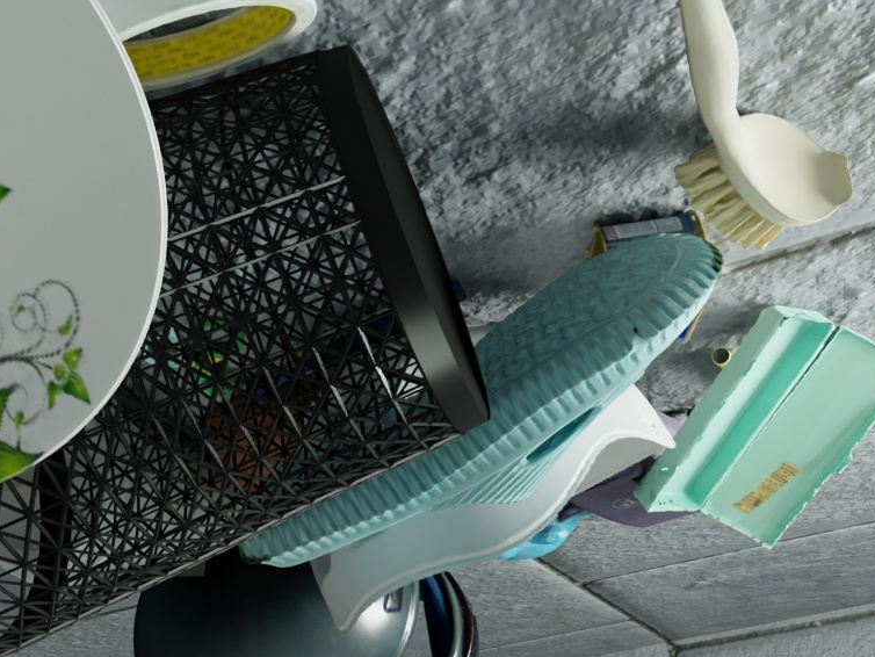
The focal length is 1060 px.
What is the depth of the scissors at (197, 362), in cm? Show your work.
Edges: (141, 351), (233, 396)
True size across the line of sight ~ 6.8 cm
Size in pixels = sqrt((233 - 141)**2 + (396 - 351)**2) = 102 px
Distance from the camera = focal length * true size / size in pixels = 1060 * 6.8 / 102 = 70.7 cm
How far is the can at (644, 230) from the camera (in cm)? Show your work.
Edges: (682, 211), (683, 343)
True size across the line of sight ~ 7.9 cm
Size in pixels = sqrt((683 - 682)**2 + (343 - 211)**2) = 132 px
Distance from the camera = focal length * true size / size in pixels = 1060 * 7.9 / 132 = 63.4 cm
